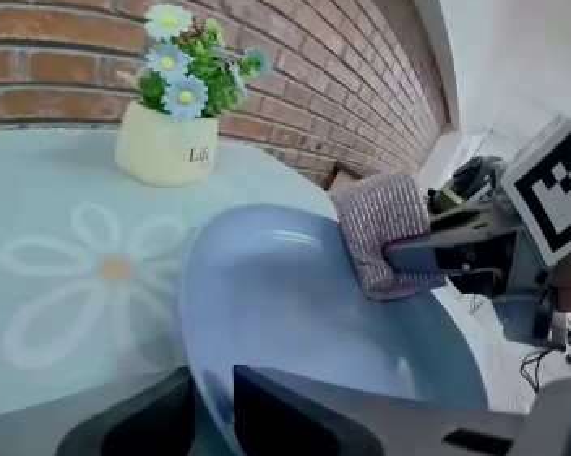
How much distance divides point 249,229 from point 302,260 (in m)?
0.07

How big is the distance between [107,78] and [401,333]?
0.49 metres

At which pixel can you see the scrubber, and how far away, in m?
(383, 221), 0.246 m

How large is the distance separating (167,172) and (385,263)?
9.53 inches

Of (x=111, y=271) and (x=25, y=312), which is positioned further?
(x=111, y=271)

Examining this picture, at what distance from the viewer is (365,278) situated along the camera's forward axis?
0.848 ft

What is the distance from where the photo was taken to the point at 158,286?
0.441ft

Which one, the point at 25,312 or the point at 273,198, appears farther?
the point at 273,198

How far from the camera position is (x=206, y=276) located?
5.12 inches

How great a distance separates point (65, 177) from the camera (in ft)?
0.57

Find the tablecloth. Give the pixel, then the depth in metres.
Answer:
(104, 275), 0.119 metres

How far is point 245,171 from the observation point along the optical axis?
1.297 feet

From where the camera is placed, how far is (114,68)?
28.9 cm

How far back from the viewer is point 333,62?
663 mm

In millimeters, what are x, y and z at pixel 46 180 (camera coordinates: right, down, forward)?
(-218, -52, 158)

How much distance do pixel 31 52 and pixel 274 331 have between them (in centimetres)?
45.2

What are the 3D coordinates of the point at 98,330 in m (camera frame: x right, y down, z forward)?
(-0.091, 0.052, 0.092)

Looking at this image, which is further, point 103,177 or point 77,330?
point 103,177

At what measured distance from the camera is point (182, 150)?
0.765 ft
